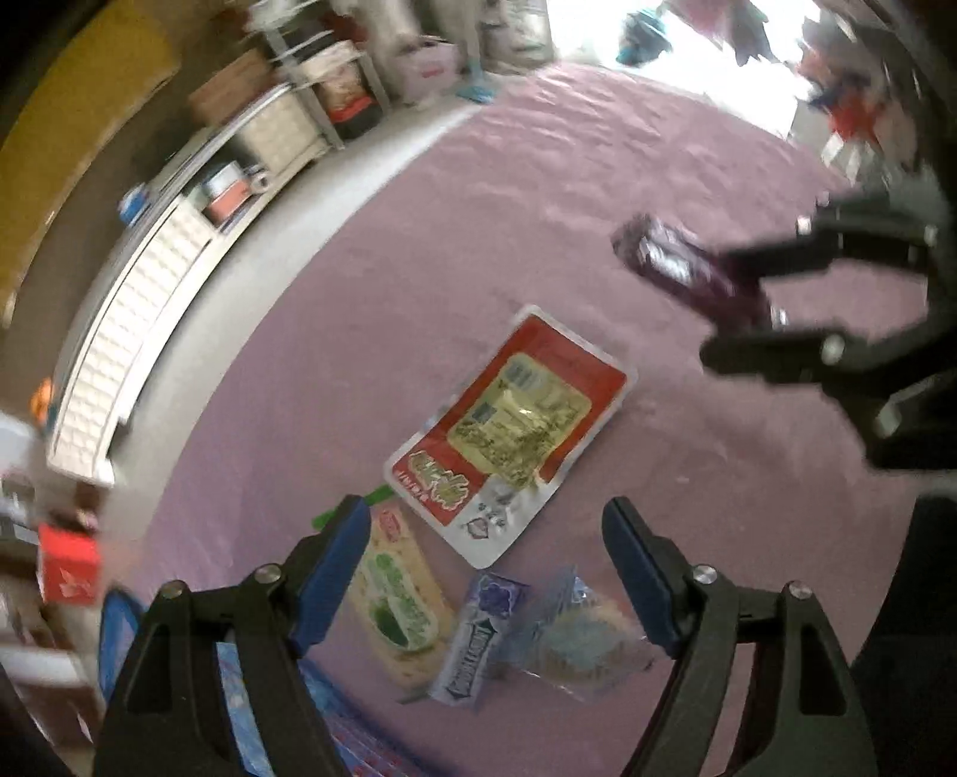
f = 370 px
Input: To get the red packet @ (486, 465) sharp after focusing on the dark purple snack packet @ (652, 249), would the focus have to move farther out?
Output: yes
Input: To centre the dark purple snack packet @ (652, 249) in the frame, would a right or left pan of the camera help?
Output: right
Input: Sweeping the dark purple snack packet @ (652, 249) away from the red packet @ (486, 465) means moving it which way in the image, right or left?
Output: right
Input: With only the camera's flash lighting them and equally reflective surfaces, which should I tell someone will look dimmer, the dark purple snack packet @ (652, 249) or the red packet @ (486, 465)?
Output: the red packet
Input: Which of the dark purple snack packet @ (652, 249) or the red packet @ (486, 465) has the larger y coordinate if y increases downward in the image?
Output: the red packet
